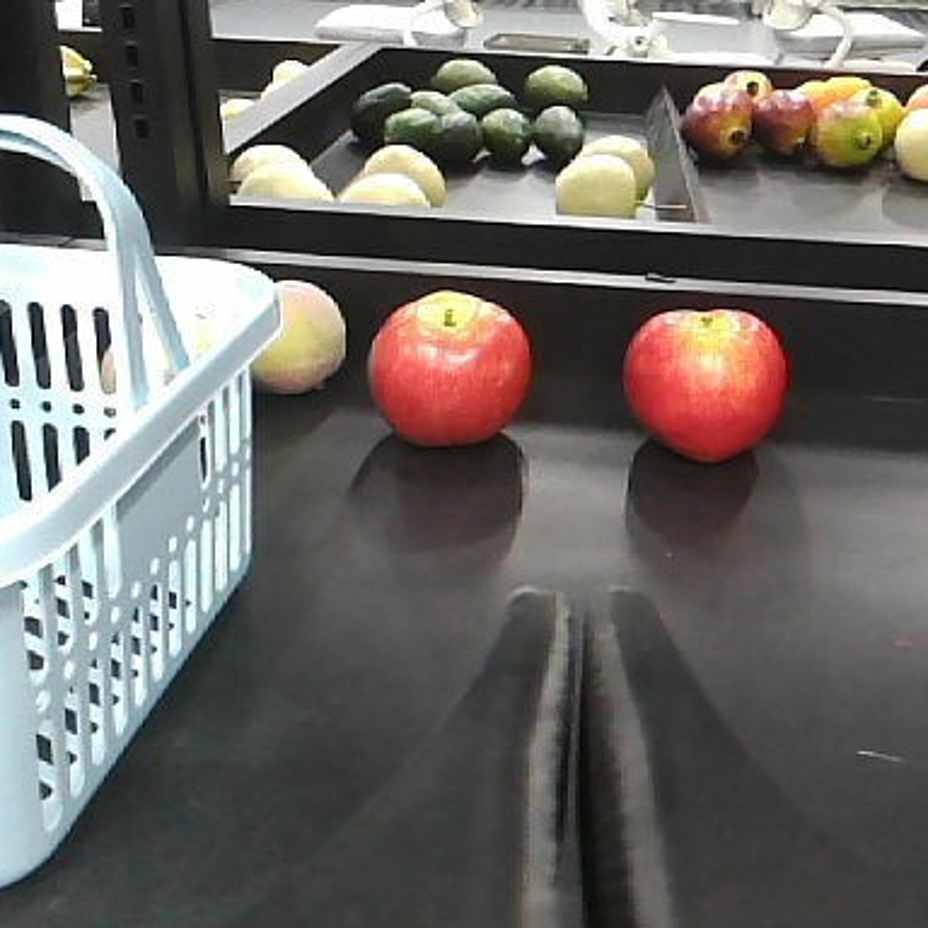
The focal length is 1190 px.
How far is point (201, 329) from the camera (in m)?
0.57
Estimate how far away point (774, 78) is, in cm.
152.6
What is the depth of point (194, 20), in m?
0.85
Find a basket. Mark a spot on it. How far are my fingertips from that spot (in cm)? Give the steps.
Where the fingertips would meet: pixel (576, 681), depth ≈ 12.0 cm
Basket: pixel (32, 513), depth ≈ 36.1 cm
Forward = object depth − fingertip depth = 36.1 − 12.0 = 24.1 cm
Right of the fingertips ≈ -16.2 cm
Down from the fingertips ≈ 0.9 cm
Total distance = √(forward² + right² + down²) = √(24.1² + (-16.2)² + 0.9²) = 29.1 cm
